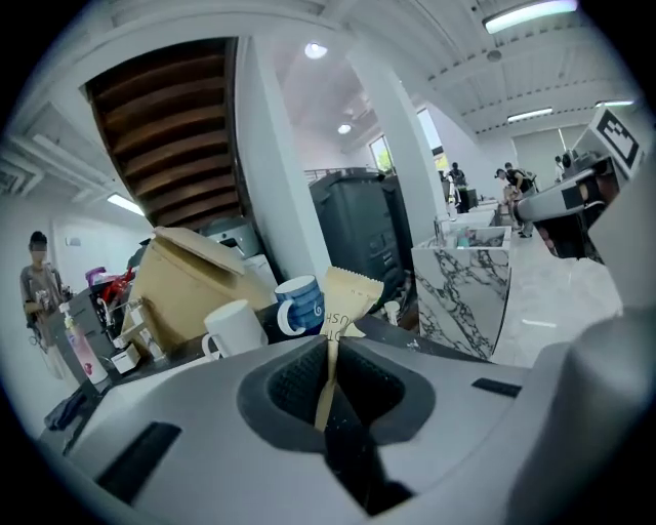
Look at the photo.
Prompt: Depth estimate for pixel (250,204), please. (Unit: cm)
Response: 217.1 cm.

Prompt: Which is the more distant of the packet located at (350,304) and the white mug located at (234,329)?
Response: The white mug.

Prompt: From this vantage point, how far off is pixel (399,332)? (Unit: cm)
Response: 19.8 cm.

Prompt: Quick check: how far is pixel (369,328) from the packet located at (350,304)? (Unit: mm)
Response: 145 mm.

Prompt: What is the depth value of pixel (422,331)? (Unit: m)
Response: 0.864 m.

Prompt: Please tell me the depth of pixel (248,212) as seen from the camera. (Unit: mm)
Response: 2172 mm.

